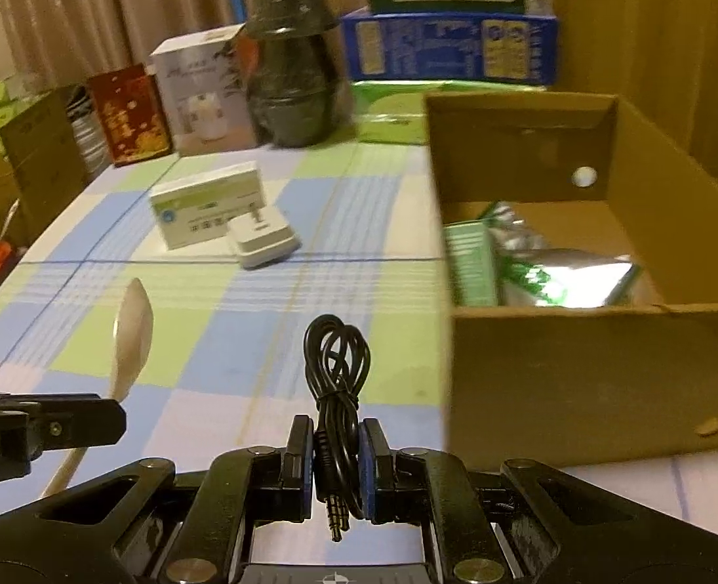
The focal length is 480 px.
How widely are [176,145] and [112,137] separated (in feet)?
0.361

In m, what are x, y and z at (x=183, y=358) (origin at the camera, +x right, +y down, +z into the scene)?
(-0.143, 0.054, 0.380)

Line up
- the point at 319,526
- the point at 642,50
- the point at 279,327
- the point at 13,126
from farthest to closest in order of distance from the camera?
the point at 13,126
the point at 642,50
the point at 279,327
the point at 319,526

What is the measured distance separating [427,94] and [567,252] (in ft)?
0.733

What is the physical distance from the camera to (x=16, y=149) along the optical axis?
1028 millimetres

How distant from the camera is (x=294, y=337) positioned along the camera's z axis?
38.7 cm

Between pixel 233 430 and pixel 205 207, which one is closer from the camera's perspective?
pixel 233 430

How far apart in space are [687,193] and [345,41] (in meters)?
0.452

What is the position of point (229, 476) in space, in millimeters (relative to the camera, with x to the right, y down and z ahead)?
(-23, 32, 80)

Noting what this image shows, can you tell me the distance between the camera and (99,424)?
174mm

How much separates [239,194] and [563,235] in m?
0.331

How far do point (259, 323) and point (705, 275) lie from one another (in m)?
0.359

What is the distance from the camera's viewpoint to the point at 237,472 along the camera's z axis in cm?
8.1

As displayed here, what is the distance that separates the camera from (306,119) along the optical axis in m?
0.647

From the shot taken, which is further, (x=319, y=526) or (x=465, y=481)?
(x=319, y=526)

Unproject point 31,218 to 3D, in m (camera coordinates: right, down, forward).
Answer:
(-0.877, -0.209, 1.099)

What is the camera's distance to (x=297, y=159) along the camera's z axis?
65.2 cm

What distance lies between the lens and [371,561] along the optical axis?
23.9cm

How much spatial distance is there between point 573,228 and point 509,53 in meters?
0.236

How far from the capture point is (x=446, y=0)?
51.6 cm

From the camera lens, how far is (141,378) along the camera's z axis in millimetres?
364

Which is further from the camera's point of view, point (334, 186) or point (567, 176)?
point (334, 186)

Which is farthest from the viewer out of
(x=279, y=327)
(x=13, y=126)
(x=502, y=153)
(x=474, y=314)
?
(x=13, y=126)
